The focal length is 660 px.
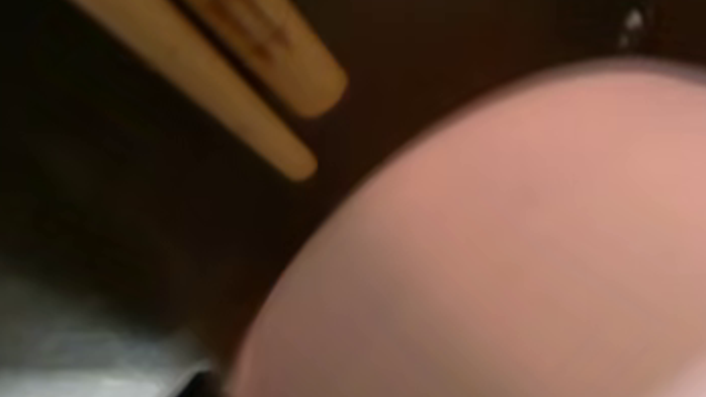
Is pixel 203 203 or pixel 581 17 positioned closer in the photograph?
pixel 203 203

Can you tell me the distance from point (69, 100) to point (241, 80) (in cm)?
1.9

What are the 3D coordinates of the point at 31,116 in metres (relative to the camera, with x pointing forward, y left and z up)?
(0.065, 0.033, 0.008)

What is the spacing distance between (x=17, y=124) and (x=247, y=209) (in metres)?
0.034

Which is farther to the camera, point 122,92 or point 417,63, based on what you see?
point 417,63

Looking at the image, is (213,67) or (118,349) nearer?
(213,67)

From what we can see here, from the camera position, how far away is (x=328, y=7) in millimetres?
78

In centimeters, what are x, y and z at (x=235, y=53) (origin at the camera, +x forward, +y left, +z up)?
(7.2, 1.3, 1.6)

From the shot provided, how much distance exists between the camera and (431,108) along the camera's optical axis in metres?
0.100

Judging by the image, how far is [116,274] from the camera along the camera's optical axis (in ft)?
0.275

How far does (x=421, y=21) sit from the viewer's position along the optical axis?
0.088 metres

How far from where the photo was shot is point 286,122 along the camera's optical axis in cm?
8.4

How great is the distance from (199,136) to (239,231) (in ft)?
0.061

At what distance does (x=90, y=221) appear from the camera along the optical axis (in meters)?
0.077

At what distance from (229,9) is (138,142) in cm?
1.9

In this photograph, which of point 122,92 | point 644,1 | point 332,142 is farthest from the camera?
point 644,1

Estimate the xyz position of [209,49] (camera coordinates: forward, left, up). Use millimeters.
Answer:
(70, 16, 16)

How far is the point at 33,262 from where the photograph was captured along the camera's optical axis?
7.5 cm

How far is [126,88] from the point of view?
6.9 cm

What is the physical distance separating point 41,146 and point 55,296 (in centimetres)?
2.3

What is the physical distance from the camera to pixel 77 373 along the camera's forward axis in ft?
0.296

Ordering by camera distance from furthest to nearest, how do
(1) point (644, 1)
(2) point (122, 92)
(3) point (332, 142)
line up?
(1) point (644, 1), (3) point (332, 142), (2) point (122, 92)

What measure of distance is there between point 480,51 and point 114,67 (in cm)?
5.4
